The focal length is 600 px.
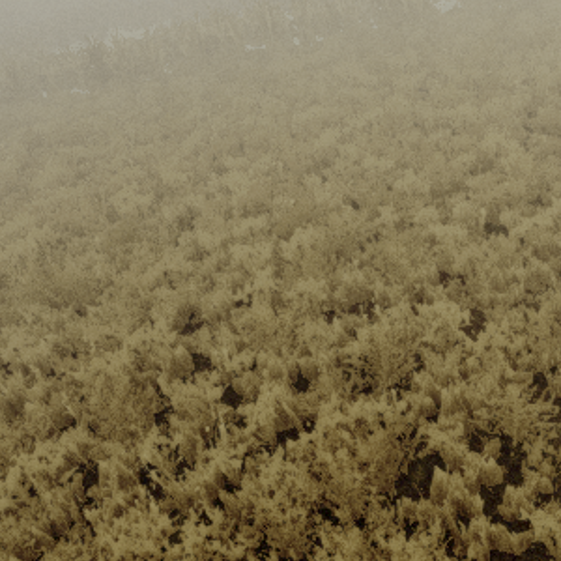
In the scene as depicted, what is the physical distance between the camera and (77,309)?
8888 mm

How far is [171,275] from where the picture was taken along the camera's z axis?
8.33 meters

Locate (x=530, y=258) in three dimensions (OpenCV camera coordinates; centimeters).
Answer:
(284, -25, 662)

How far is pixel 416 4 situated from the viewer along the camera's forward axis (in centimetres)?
1713

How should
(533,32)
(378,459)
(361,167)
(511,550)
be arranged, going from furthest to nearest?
(533,32) > (361,167) > (378,459) > (511,550)

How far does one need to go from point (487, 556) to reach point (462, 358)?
2062 millimetres

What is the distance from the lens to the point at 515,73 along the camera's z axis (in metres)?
11.1

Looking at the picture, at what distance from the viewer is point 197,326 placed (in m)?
7.90

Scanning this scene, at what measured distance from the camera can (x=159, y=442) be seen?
592 cm

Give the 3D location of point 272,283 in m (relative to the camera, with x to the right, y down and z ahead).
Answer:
(-0.08, -0.02, 7.21)

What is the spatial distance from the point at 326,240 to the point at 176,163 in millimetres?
5334

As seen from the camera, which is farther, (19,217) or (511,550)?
(19,217)

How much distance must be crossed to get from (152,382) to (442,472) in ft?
11.4

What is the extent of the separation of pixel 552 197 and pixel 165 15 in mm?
34594

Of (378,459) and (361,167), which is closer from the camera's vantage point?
(378,459)

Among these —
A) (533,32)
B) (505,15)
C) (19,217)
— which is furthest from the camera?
(505,15)

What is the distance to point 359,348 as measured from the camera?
587cm

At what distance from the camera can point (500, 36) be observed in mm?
14038

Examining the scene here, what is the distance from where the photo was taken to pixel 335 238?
7.91 meters

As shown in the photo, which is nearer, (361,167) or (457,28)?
(361,167)

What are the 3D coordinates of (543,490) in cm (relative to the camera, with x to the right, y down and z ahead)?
(202, 156, 476)

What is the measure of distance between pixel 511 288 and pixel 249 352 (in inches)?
115
